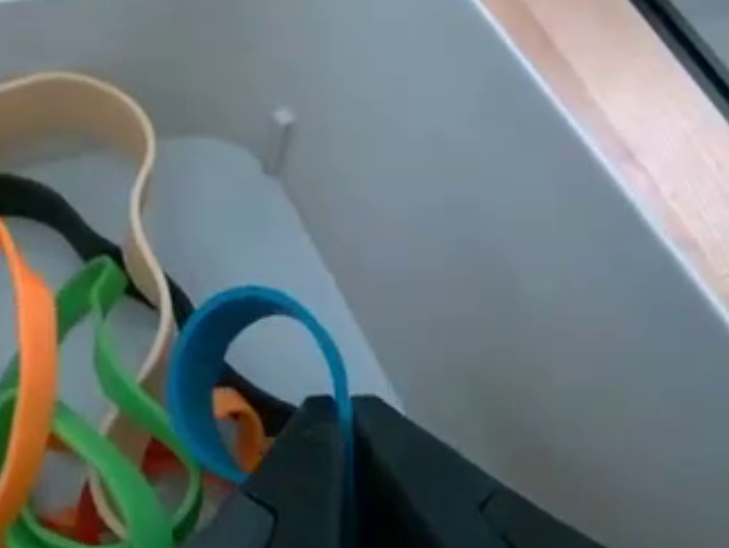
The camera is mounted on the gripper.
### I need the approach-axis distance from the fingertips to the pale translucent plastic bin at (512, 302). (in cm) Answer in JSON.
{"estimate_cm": 3.5}

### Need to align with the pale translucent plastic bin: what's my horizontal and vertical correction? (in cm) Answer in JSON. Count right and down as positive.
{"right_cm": 3.6, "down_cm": -0.6}

